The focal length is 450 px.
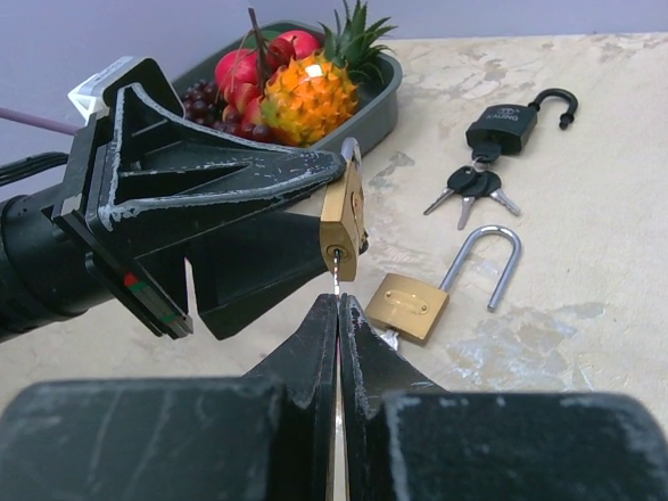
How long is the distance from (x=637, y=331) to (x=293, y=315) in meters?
0.266

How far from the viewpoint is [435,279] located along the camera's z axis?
1.241 ft

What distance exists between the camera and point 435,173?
456 millimetres

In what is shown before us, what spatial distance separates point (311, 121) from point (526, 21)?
12.43 inches

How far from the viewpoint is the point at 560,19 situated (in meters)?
0.527

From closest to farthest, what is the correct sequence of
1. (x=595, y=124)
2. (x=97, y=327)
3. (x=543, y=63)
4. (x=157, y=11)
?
1. (x=595, y=124)
2. (x=97, y=327)
3. (x=543, y=63)
4. (x=157, y=11)

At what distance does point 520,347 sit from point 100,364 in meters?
0.389

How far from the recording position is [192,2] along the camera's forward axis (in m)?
0.672

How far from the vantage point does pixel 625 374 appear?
0.934ft

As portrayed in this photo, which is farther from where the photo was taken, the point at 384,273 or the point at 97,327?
the point at 97,327

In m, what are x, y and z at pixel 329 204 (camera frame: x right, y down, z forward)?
(-0.002, -0.016, 0.157)

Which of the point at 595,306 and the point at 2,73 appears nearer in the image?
the point at 595,306

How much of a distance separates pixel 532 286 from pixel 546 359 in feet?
0.201

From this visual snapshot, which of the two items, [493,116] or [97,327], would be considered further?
[97,327]

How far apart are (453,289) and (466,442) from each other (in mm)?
347

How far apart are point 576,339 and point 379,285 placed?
15.9cm

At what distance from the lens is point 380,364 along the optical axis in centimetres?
8.7

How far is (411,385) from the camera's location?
33 millimetres

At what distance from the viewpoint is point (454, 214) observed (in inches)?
16.33

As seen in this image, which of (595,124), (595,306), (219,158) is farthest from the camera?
(595,124)

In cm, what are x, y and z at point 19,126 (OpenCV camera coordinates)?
(-37.0, -14.5, 52.9)

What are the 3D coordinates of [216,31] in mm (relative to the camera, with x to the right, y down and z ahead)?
(-188, -351, 717)

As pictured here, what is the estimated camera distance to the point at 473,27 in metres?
0.588
